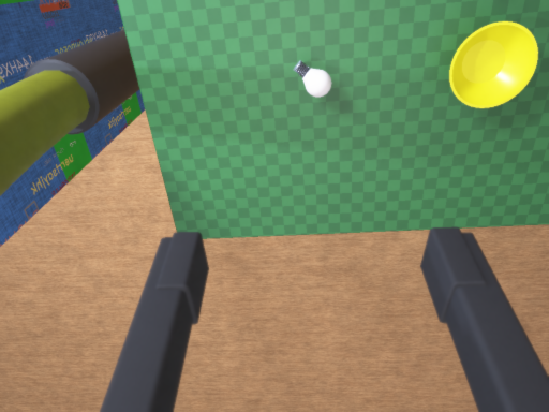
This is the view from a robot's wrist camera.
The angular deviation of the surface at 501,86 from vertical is 39 degrees.
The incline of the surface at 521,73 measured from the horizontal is 57 degrees.
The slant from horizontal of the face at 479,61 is 0 degrees.
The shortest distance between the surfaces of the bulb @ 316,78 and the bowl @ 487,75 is 0.126 meters.
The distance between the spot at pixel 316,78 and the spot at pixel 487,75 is 0.195 meters.
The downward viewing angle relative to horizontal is 59 degrees.
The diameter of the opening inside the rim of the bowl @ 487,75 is 0.083 meters.
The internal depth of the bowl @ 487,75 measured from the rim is 0.025 meters.
